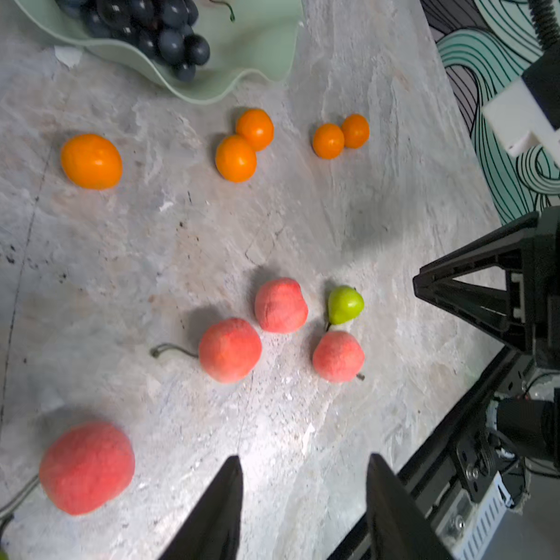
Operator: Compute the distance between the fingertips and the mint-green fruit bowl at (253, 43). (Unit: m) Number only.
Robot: 0.298
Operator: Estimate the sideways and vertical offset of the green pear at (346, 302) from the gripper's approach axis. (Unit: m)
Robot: right: 0.040, down: 0.049
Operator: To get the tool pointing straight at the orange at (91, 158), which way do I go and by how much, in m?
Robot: left: 0.123, up: 0.068
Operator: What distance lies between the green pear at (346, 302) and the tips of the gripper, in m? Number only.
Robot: 0.194
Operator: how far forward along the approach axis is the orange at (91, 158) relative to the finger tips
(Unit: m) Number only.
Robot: 0.138
